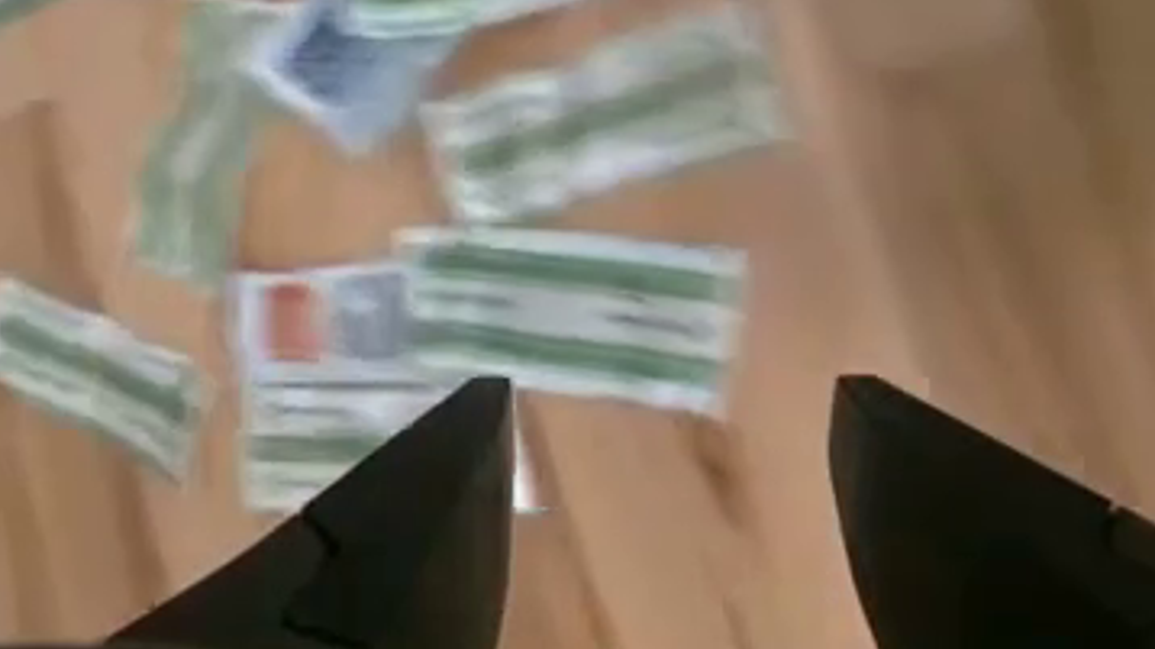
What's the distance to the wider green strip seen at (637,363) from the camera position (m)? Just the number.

0.249

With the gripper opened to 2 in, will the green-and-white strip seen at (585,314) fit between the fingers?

Yes.

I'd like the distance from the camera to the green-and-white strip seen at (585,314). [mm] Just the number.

253

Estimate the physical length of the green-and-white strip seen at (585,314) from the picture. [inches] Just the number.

3.3

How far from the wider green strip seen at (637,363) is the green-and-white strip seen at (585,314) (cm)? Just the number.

1.7

